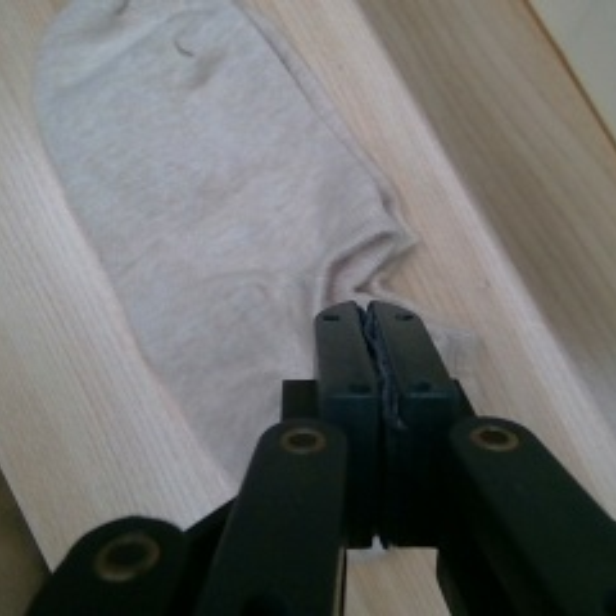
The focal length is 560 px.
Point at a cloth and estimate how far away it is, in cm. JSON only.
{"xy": [229, 198], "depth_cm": 17.4}
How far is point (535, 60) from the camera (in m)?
0.170
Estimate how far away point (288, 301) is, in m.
0.171
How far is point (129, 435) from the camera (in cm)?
17.3
